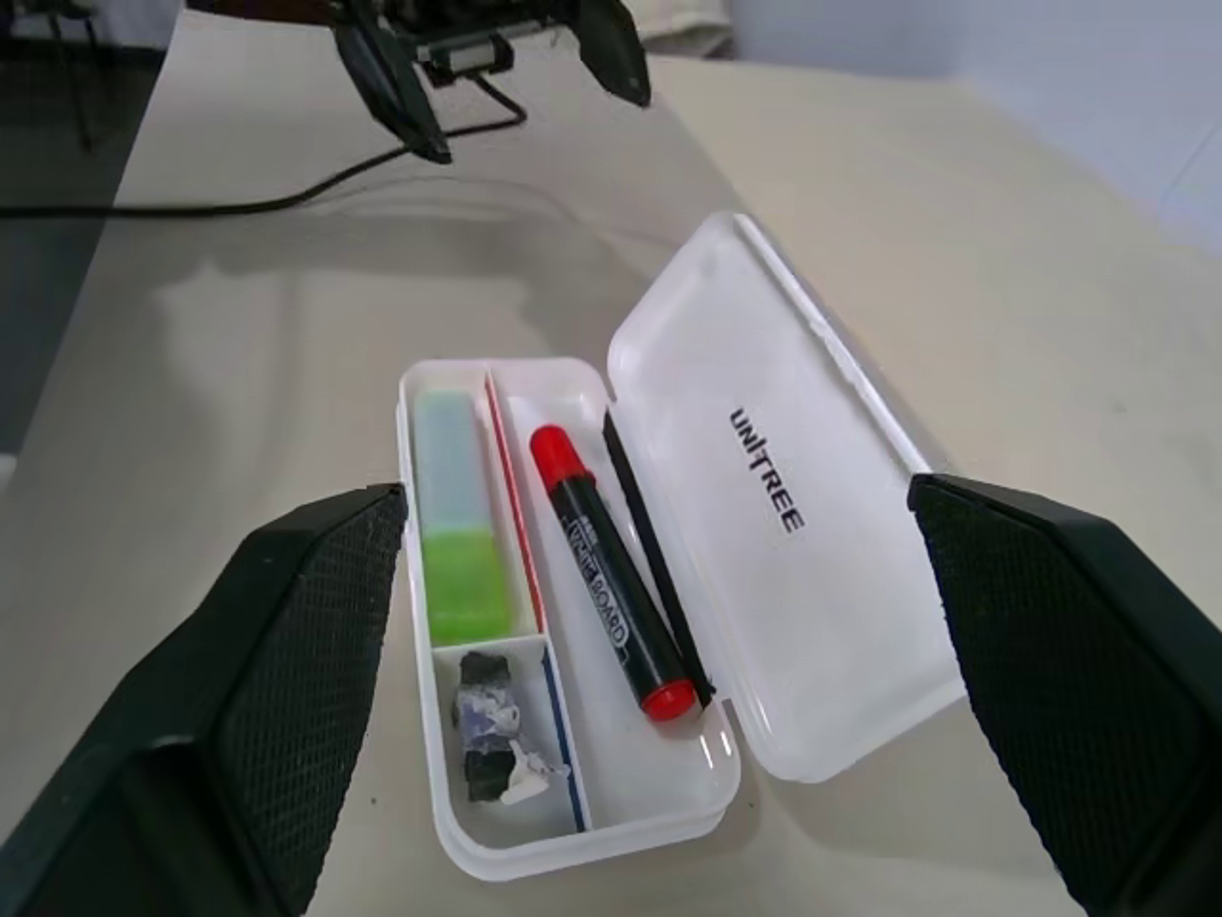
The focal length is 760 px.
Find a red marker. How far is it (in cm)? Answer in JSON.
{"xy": [646, 654], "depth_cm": 23.4}
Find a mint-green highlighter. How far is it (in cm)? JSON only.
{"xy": [464, 568], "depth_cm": 24.9}
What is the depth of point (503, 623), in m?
0.243
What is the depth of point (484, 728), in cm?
21.1
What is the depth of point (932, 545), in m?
0.098
